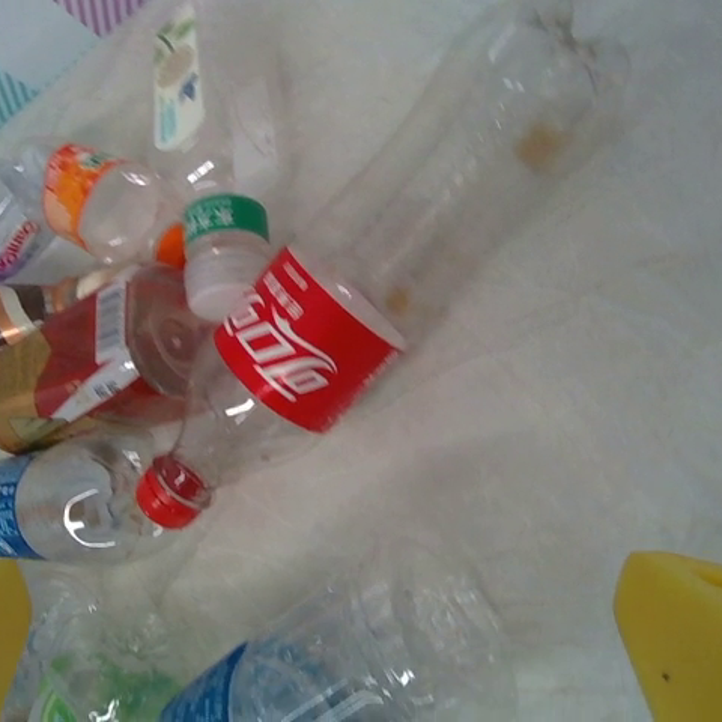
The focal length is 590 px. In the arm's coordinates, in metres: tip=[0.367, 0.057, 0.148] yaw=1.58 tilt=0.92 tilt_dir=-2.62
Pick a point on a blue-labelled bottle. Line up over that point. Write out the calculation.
Blue-labelled bottle: at (333, 662)
Where the gripper would land: (533, 566)
Error right in the image ~ -0.065 m
Error up in the image ~ -0.032 m
Image right, in the arm's axes = (cos(yaw), sin(yaw)) = (cos(1.58), sin(1.58)) = (-0.009, 1.000)
Image up, in the arm's axes = (-sin(yaw), cos(yaw)) = (-1.000, -0.009)
Move = error right * image right + error up * image up = -0.065 * (-0.009, 1.000) + (-0.032) * (-1.000, -0.009) = (0.033, -0.065) m
New position = tip + move = (0.367, 0.057) + (0.033, -0.065) = (0.400, -0.008) m
Distance to move = sqrt(0.033**2 + (-0.065)**2) = 0.073 m
Lined up already (within 0.02 m)? 0.073 >= 0.02, so no
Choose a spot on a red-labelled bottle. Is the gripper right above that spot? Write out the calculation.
Red-labelled bottle: at (303, 354)
Where the gripper would land: (533, 566)
Error right in the image ~ -0.055 m
Error up in the image ~ 0.071 m
Image right, in the arm's axes = (cos(yaw), sin(yaw)) = (cos(1.58), sin(1.58)) = (-0.009, 1.000)
Image up, in the arm's axes = (-sin(yaw), cos(yaw)) = (-1.000, -0.009)
Move = error right * image right + error up * image up = -0.055 * (-0.009, 1.000) + 0.071 * (-1.000, -0.009) = (-0.071, -0.056) m
New position = tip + move = (0.367, 0.057) + (-0.071, -0.056) = (0.296, 0.001) m
Distance to move = sqrt((-0.071)**2 + (-0.056)**2) = 0.090 m
Lined up (within 0.02 m)? 0.090 >= 0.02, so no
